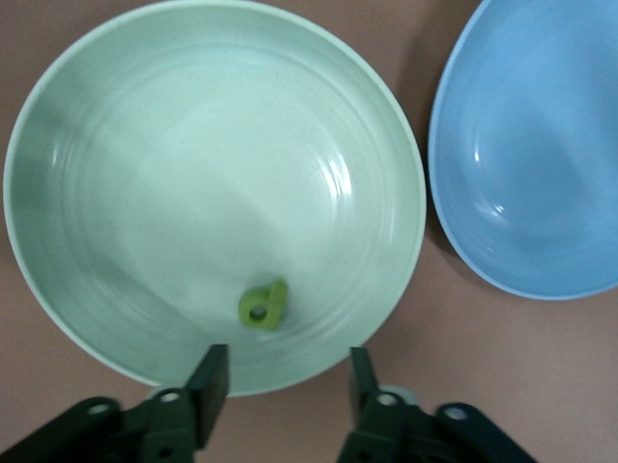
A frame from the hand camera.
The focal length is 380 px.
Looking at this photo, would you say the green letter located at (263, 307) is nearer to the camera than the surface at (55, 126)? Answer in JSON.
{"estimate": false}
